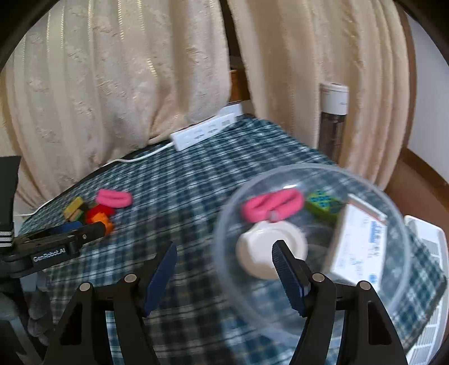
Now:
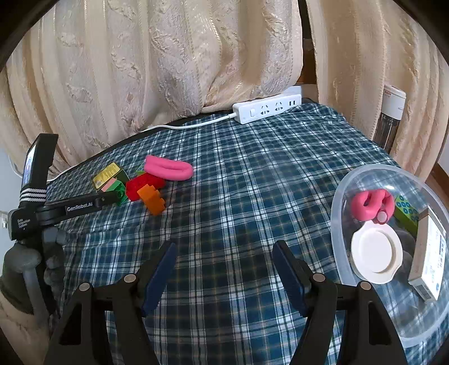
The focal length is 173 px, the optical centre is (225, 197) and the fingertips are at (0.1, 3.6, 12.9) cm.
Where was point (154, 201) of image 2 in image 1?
[103, 225]
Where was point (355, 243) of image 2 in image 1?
[241, 244]
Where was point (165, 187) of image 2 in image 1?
[114, 213]
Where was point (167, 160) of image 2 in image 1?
[114, 191]
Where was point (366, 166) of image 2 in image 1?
[273, 170]
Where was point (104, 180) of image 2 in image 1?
[71, 212]
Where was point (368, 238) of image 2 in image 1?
[259, 237]
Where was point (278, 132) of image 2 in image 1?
[206, 154]
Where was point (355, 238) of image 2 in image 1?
[242, 239]
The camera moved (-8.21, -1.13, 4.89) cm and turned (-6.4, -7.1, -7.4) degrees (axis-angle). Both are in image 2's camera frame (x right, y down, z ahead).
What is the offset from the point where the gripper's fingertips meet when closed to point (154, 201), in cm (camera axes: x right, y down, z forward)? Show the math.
Match in image 1: (103, 225)
Lens distortion: too large to triangulate
Depth by eye ≈ 20.5 cm
Right of the camera ≈ -9.0 cm
Down from the camera ≈ 0.5 cm
From the fingertips = (right, down, depth) − fingertips = (-9.0, 0.5, 20.5) − (0.1, 3.6, 12.9) = (-9.1, -3.1, 7.6) cm
Between the fingers? no
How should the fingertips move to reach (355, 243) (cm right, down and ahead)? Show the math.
Match in image 1: (241, 244)
Lens distortion: too large to triangulate
Depth by eye ≈ 11.8 cm
Right of the camera ≈ 11.5 cm
Down from the camera ≈ 4.1 cm
From the fingertips = (right, down, depth) − fingertips = (11.5, 4.1, 11.8) − (0.1, 3.6, 12.9) = (11.4, 0.5, -1.1) cm
Between the fingers? no
